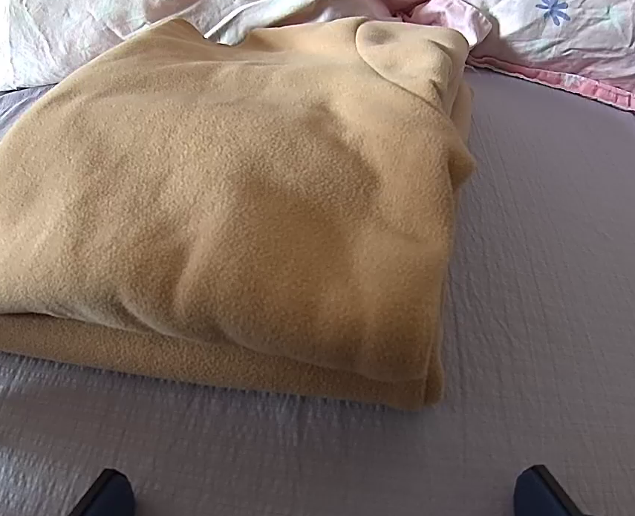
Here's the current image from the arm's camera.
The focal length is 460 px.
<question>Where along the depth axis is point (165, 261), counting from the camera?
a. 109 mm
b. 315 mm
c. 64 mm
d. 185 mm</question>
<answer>a.</answer>
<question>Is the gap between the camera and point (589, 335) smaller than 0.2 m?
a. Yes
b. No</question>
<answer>a.</answer>
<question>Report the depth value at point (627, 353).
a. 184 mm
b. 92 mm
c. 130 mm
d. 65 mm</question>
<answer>c.</answer>
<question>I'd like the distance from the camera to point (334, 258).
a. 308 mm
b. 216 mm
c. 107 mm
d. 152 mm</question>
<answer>c.</answer>
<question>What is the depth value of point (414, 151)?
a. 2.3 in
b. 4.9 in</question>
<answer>b.</answer>
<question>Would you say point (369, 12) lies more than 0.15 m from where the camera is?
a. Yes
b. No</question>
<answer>a.</answer>
